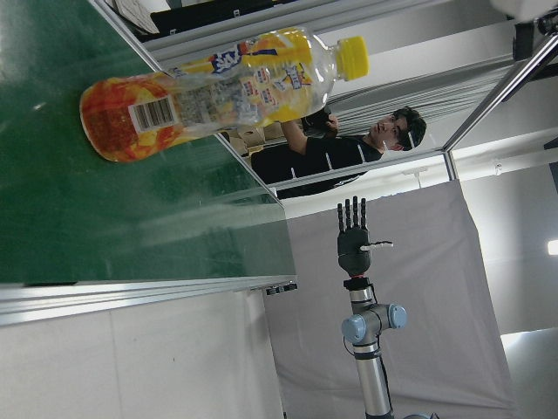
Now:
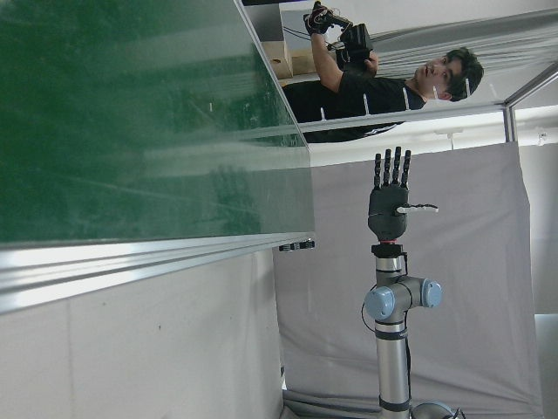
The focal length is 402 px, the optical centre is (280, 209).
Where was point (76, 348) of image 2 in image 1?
[120, 371]
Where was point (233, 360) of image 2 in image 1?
[235, 394]
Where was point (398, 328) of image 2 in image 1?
[371, 348]
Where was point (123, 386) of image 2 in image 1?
[152, 404]
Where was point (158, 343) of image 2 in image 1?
[174, 373]
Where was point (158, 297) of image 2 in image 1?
[171, 335]
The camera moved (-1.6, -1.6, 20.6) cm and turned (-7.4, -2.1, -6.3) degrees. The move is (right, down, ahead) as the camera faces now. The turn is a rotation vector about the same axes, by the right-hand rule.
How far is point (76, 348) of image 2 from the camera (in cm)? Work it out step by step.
Match in image 1: (120, 371)
Lens distortion: small
Without the rotation = (120, 371) rotated by (7.4, 2.1, 6.3) degrees = (130, 295)
Disparity in x = 130 - 76 = 54 px
Pixels from centre = 130 - 280 = -150 px
Depth = (focal length * move right - pixels from centre * move ahead) / disparity = (402 * (-1.6) - (-150) * 20.6) / 54 = (-643.2 - (-3090)) / 54 = 2446.8 / 54 = 45.3 cm
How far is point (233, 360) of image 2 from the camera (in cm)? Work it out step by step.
Match in image 1: (235, 394)
Lens distortion: small
Without the rotation = (235, 394) rotated by (7.4, 2.1, 6.3) degrees = (235, 329)
Disparity in y = 329 - 360 = -31 px
Pixels from centre = 329 - 209 = 120 px
Depth = (focal length * move down - pixels from centre * move ahead) / disparity = (402 * (-1.6) - 120 * 20.6) / (-31) = (-643.2 - 2472) / (-31) = -3115.2 / (-31) = 100.5 cm
